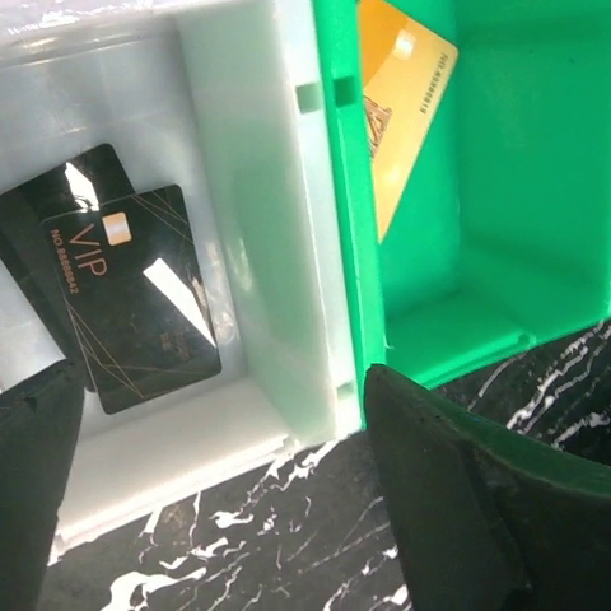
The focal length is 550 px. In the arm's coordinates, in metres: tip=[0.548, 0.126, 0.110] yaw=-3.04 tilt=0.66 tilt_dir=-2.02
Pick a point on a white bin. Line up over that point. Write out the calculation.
White bin: pixel (260, 191)
Going straight down, the gripper lands at: (147, 296)
Error right in the image ~ 0.024 m
Error up in the image ~ 0.046 m
Image right, in the arm's axes = (cos(yaw), sin(yaw)) = (cos(-3.04), sin(-3.04)) = (-0.995, -0.101)
Image up, in the arm's axes = (-sin(yaw), cos(yaw)) = (0.101, -0.995)
Move = error right * image right + error up * image up = 0.024 * (-0.995, -0.101) + 0.046 * (0.101, -0.995) = (-0.019, -0.048) m
Goal = tip + move = (0.548, 0.126) + (-0.019, -0.048) = (0.529, 0.078) m
Distance to move = sqrt((-0.019)**2 + (-0.048)**2) = 0.052 m
Already lined up (within 0.02 m)? 0.052 >= 0.02, so no
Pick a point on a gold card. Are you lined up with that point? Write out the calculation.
Gold card: pixel (397, 102)
Going straight down, the gripper lands at: (147, 296)
Error right in the image ~ 0.108 m
Error up in the image ~ 0.074 m
Image right, in the arm's axes = (cos(yaw), sin(yaw)) = (cos(-3.04), sin(-3.04)) = (-0.995, -0.101)
Image up, in the arm's axes = (-sin(yaw), cos(yaw)) = (0.101, -0.995)
Move = error right * image right + error up * image up = 0.108 * (-0.995, -0.101) + 0.074 * (0.101, -0.995) = (-0.100, -0.085) m
Goal = tip + move = (0.548, 0.126) + (-0.100, -0.085) = (0.448, 0.041) m
Distance to move = sqrt((-0.100)**2 + (-0.085)**2) = 0.131 m
Lined up (within 0.02 m)? 0.131 >= 0.02, so no
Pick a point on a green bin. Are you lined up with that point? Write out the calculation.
Green bin: pixel (514, 191)
Going straight down, the gripper lands at: (147, 296)
Error right in the image ~ 0.151 m
Error up in the image ~ 0.039 m
Image right, in the arm's axes = (cos(yaw), sin(yaw)) = (cos(-3.04), sin(-3.04)) = (-0.995, -0.101)
Image up, in the arm's axes = (-sin(yaw), cos(yaw)) = (0.101, -0.995)
Move = error right * image right + error up * image up = 0.151 * (-0.995, -0.101) + 0.039 * (0.101, -0.995) = (-0.146, -0.054) m
Goal = tip + move = (0.548, 0.126) + (-0.146, -0.054) = (0.402, 0.072) m
Distance to move = sqrt((-0.146)**2 + (-0.054)**2) = 0.156 m
Lined up (within 0.02 m)? 0.156 >= 0.02, so no
